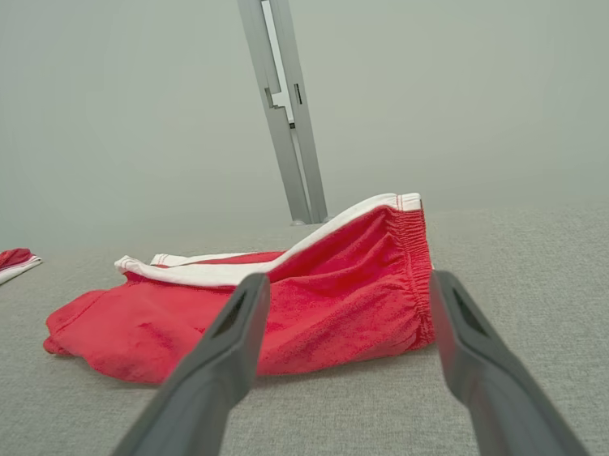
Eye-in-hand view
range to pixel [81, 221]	0.940 m
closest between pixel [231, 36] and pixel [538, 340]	pixel [538, 340]
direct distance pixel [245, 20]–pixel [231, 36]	0.035 m
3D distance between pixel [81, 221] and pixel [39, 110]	0.243 m
